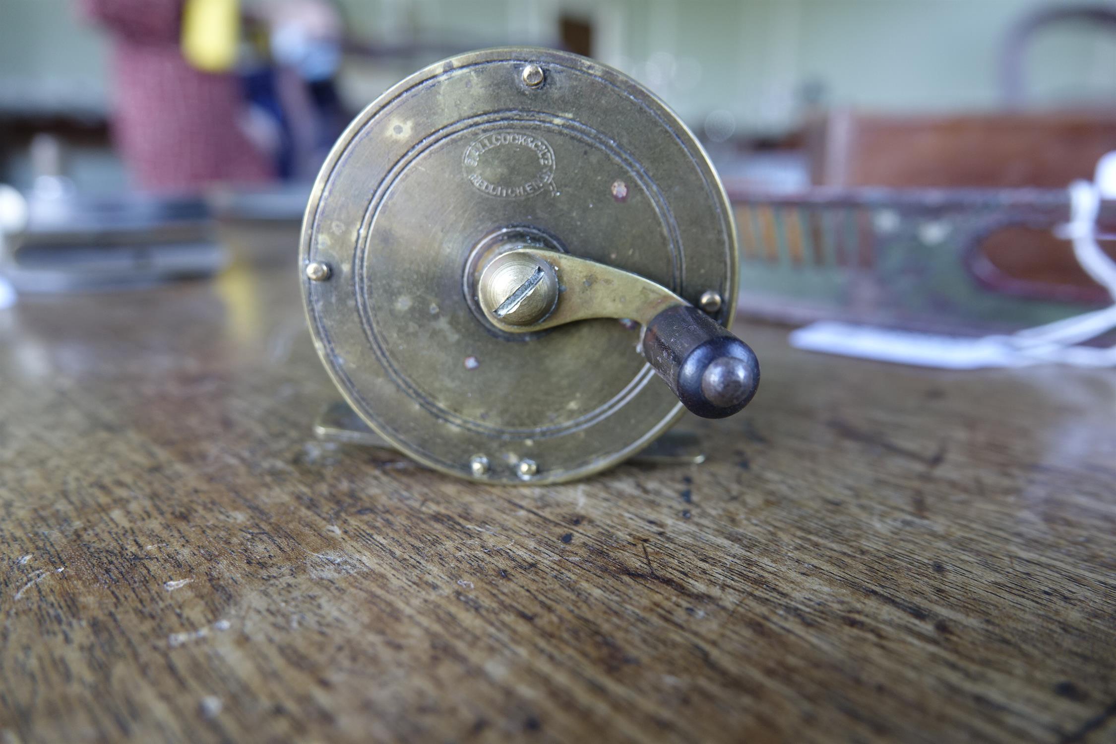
Across, is the reel spool at [524, 269] bigger than 6 centimetres? Return JSON. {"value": true}
what depth is the reel spool at [524, 269] at
[cm] Return JSON. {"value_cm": 14.5}
How far does the reel spool at [524, 269] sit from the reel handle knob at [701, 361], in cm? Return JSON. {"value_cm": 3.2}
The reel handle knob at [701, 361]: how wide, in cm? Return JSON. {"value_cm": 1.1}
